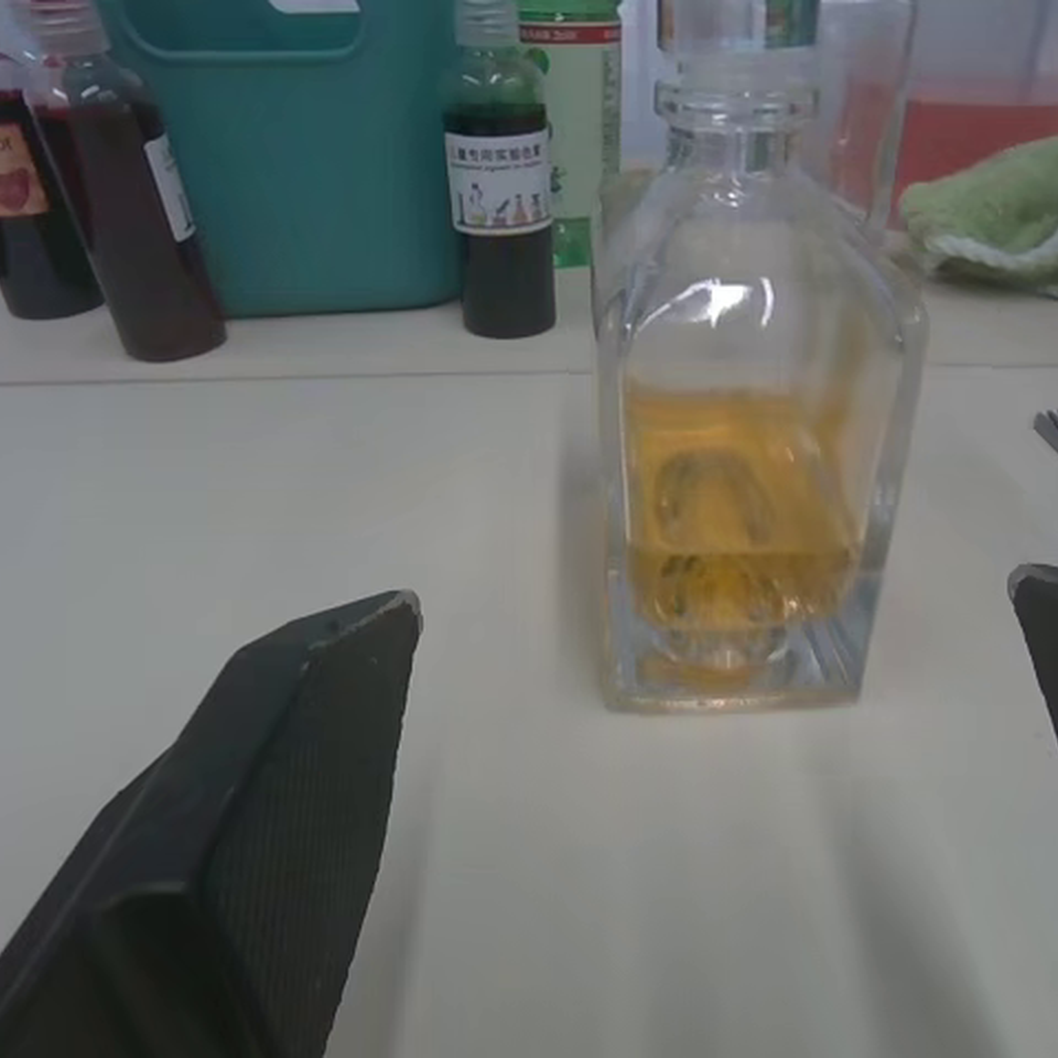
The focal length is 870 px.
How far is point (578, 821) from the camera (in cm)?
15.0
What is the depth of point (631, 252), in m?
0.152
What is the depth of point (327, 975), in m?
0.070
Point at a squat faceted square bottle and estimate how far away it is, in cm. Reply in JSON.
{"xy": [759, 331], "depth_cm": 14.5}
